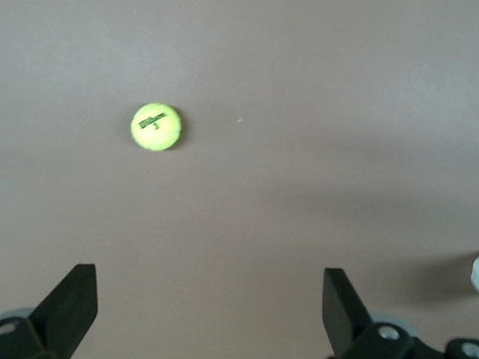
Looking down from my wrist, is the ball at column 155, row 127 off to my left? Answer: yes
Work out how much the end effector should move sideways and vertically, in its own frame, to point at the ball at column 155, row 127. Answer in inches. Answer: 3.9 inches to the left and 2.1 inches up
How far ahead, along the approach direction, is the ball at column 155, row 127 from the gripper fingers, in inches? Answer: approx. 14.8 inches
